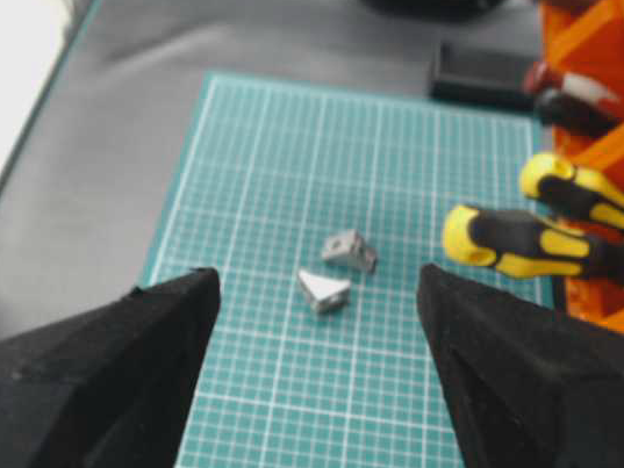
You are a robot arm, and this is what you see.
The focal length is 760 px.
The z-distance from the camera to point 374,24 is 676 millimeters.
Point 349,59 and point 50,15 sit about 258 millimeters from each other.
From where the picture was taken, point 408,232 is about 547 millimeters away.
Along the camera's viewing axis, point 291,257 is 527 millimeters out.
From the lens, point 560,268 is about 336 millimeters away.
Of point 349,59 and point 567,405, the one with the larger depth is point 349,59.
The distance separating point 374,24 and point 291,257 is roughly 260 millimeters.
